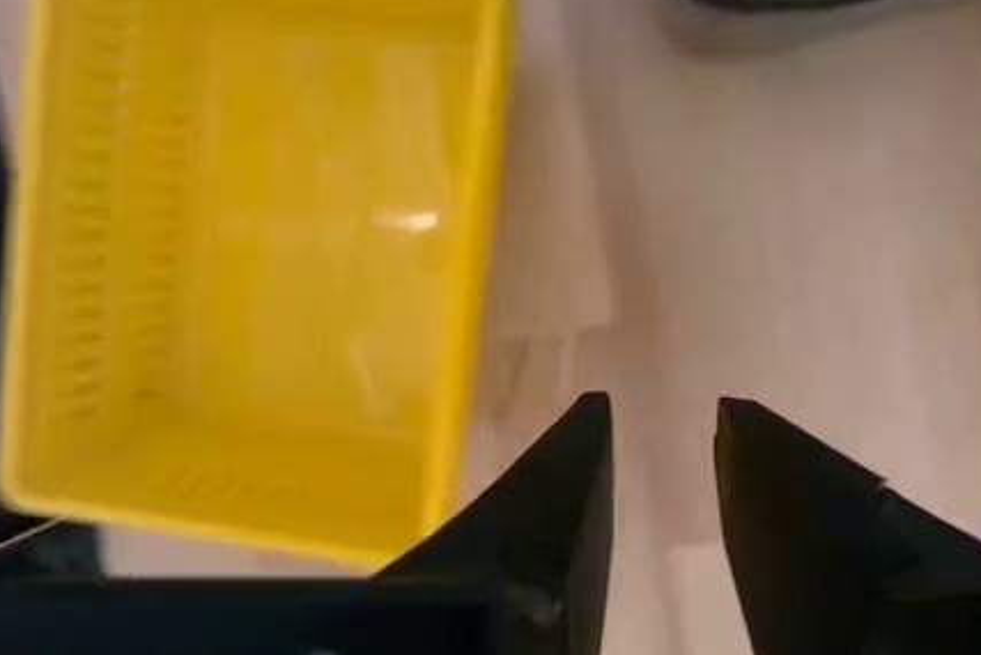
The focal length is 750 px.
**teleop check: sideways distance from claw to the yellow slotted plastic basket at (249,240) in mm?**
left 127 millimetres

**What is the distance between the camera and the yellow slotted plastic basket at (249,240) in mm?**
about 245 millimetres

